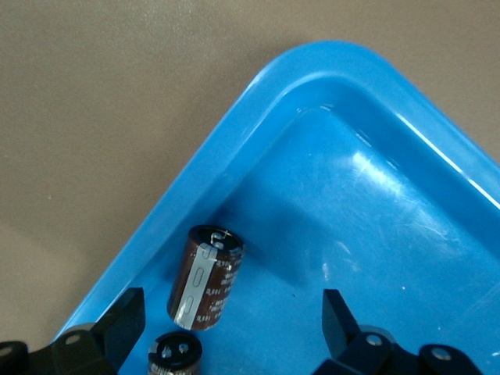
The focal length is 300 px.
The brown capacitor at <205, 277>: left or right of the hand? left
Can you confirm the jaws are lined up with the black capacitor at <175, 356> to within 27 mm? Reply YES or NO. NO
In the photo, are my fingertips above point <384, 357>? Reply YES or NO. YES
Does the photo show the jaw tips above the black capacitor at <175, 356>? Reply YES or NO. YES
